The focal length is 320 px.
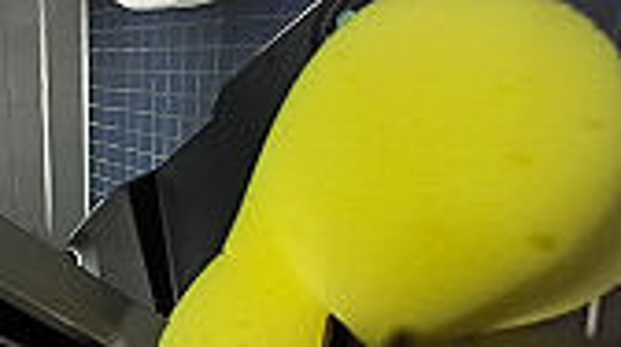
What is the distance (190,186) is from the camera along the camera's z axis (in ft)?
1.422

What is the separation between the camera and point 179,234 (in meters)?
0.444

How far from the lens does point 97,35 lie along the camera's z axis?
34.84 inches

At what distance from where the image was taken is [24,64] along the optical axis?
82.6 centimetres

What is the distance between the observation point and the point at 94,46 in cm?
89.9

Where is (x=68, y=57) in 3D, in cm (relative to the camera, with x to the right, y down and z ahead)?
(-65.0, -33.3, 89.3)

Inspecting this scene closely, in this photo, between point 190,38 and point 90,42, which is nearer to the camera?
point 190,38

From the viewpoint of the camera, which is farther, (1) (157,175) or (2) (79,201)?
(2) (79,201)

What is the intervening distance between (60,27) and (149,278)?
83.3 centimetres

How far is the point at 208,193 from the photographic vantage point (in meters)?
0.407

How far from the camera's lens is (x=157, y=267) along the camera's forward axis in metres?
0.434

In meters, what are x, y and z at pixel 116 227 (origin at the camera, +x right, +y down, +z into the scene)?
(-0.263, 0.072, 0.457)

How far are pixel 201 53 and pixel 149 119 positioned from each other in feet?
0.777

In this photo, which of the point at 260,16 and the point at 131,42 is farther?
the point at 131,42

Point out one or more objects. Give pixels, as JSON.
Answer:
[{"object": "yellow sponge", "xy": [445, 167]}]

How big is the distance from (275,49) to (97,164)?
888 millimetres

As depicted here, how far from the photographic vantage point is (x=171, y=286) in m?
0.435

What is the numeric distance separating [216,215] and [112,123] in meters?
0.679
